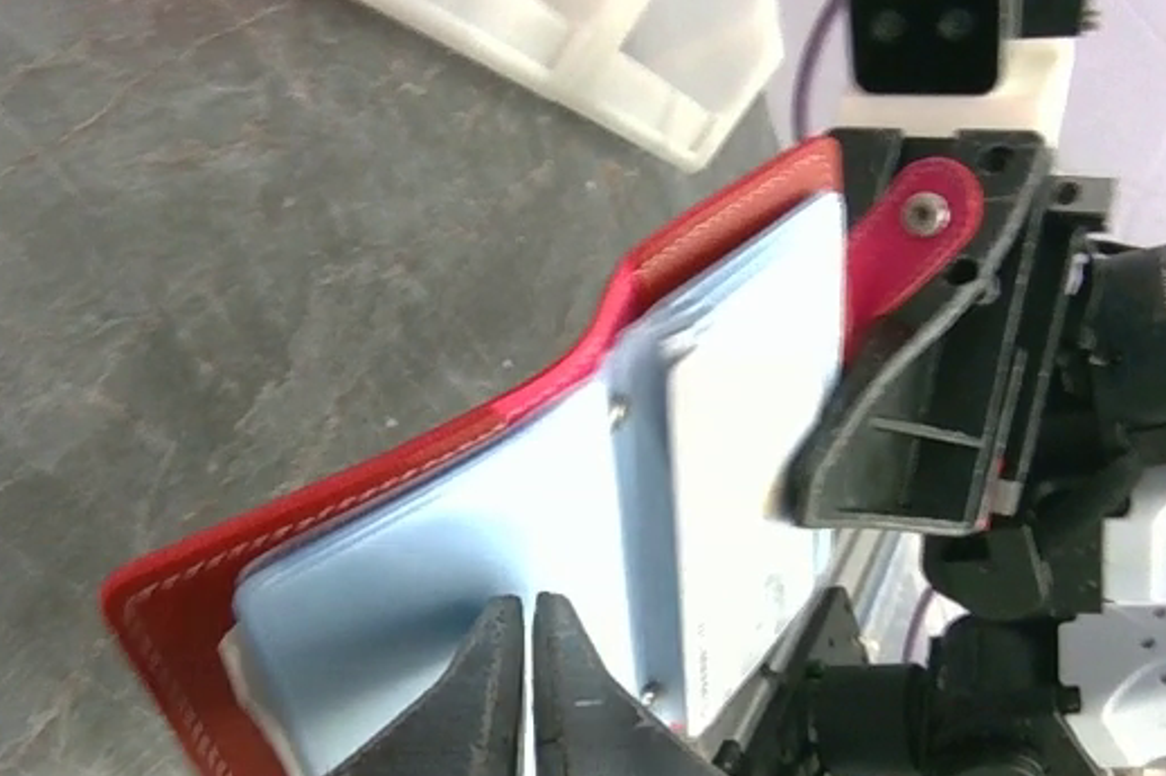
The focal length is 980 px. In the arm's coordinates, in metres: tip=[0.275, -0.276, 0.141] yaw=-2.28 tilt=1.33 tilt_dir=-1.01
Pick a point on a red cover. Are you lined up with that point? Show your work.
Red cover: pixel (169, 590)
Spot straight below the gripper: (94, 678)
Error right in the image ≈ -0.052 m (measured in the arm's xy plane; from this camera angle, the point appears right of the landing spot)
Error up in the image ≈ -0.002 m
Image right, in the arm's axes = (cos(yaw), sin(yaw)) = (cos(-2.28), sin(-2.28)) = (-0.651, -0.759)
Image up, in the arm's axes = (-sin(yaw), cos(yaw)) = (0.759, -0.651)
Move = error right × image right + error up × image up = -0.052 × (-0.651, -0.759) + (-0.002) × (0.759, -0.651) = (0.032, 0.041) m
Goal = tip + move = (0.275, -0.276) + (0.032, 0.041) = (0.307, -0.235) m
Length of the move = √(0.032² + 0.041²) = 0.052 m
Lined up (within 0.02 m)? 0.052 ≥ 0.02, so no
